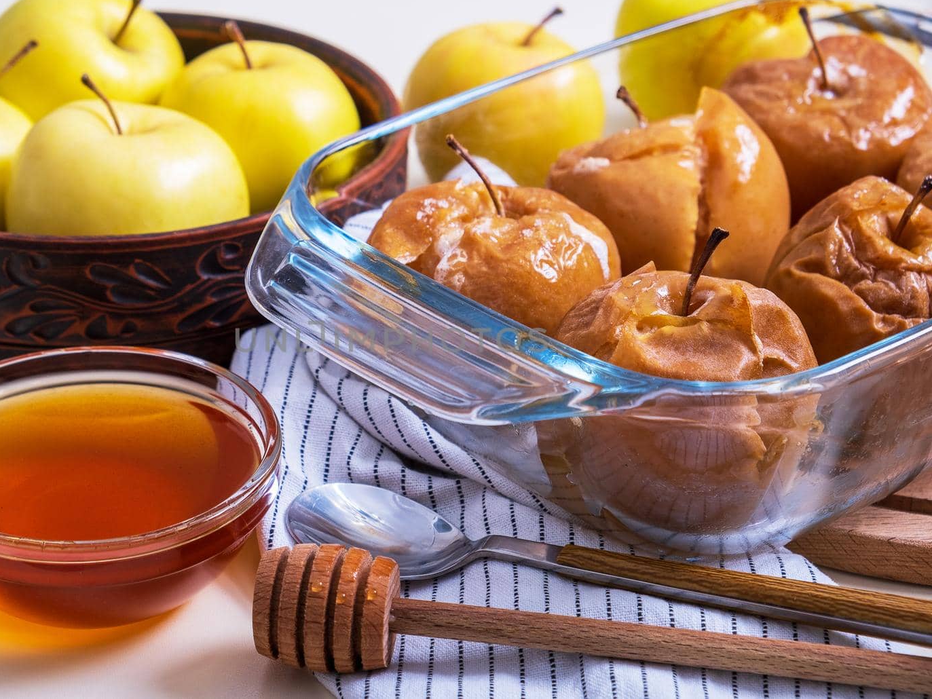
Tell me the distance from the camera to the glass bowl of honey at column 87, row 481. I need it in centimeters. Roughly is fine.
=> 50 cm
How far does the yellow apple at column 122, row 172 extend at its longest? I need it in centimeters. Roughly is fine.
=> 7 cm
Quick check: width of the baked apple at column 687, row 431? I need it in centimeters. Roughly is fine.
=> 8 cm
